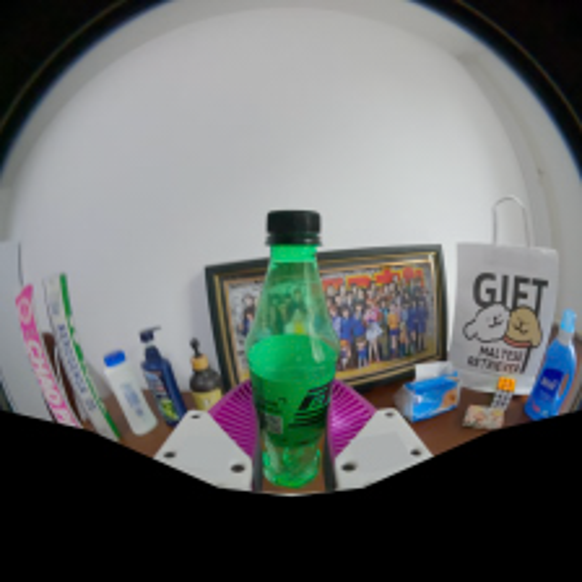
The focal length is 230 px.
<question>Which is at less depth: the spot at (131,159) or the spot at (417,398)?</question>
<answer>The spot at (417,398)</answer>
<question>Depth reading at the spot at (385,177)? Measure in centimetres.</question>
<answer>About 54.8 cm</answer>
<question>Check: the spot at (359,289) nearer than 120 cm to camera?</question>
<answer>Yes</answer>
